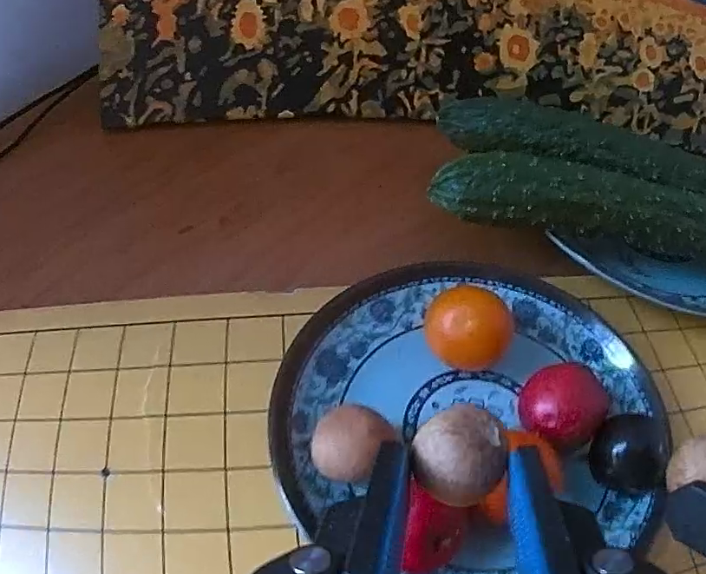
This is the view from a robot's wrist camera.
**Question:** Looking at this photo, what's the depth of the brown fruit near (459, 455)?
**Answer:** 11.0 cm

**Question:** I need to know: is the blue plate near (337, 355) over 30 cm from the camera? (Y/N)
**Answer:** N

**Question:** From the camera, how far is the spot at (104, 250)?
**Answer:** 25.5 cm

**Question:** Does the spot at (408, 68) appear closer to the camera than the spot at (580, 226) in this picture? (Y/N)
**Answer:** N

